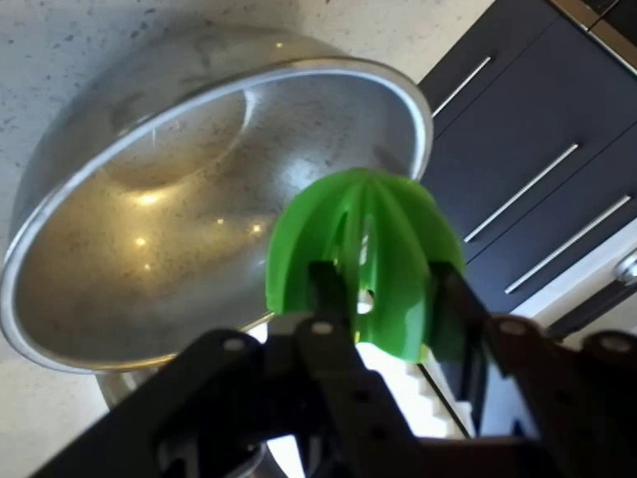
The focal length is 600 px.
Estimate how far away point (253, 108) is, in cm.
29.7
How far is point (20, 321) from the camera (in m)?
0.232
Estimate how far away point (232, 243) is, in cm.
32.8
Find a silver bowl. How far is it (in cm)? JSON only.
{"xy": [240, 112], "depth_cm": 29.7}
